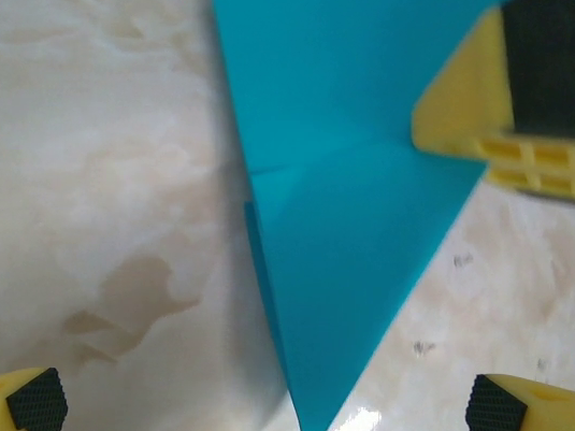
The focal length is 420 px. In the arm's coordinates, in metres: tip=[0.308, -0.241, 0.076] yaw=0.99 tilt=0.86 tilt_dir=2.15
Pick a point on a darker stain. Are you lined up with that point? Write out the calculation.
Darker stain: pixel (130, 300)
Spot straight below the gripper: (191, 387)
Gap right in the image ~ -0.024 m
Gap up in the image ~ 0.029 m
Image right, in the arm's axes = (cos(yaw), sin(yaw)) = (cos(0.99), sin(0.99)) = (0.549, 0.836)
Image up, in the arm's axes = (-sin(yaw), cos(yaw)) = (-0.836, 0.549)
Move = gap right * image right + gap up * image up = -0.024 * (0.549, 0.836) + 0.029 * (-0.836, 0.549) = (-0.037, -0.004) m
New position = tip + move = (0.308, -0.241) + (-0.037, -0.004) = (0.271, -0.245) m
Distance to move = sqrt((-0.037)**2 + (-0.004)**2) = 0.037 m
Lined up (within 0.02 m)? 0.037 >= 0.02, so no
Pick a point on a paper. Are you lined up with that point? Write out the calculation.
Paper: pixel (356, 225)
Spot straight below the gripper: (191, 387)
Gap right in the image ~ 0.042 m
Gap up in the image ~ 0.053 m
Image right, in the arm's axes = (cos(yaw), sin(yaw)) = (cos(0.99), sin(0.99)) = (0.549, 0.836)
Image up, in the arm's axes = (-sin(yaw), cos(yaw)) = (-0.836, 0.549)
Move = gap right * image right + gap up * image up = 0.042 * (0.549, 0.836) + 0.053 * (-0.836, 0.549) = (-0.021, 0.064) m
New position = tip + move = (0.308, -0.241) + (-0.021, 0.064) = (0.287, -0.177) m
Distance to move = sqrt((-0.021)**2 + 0.064**2) = 0.067 m
Lined up (within 0.02 m)? 0.067 >= 0.02, so no
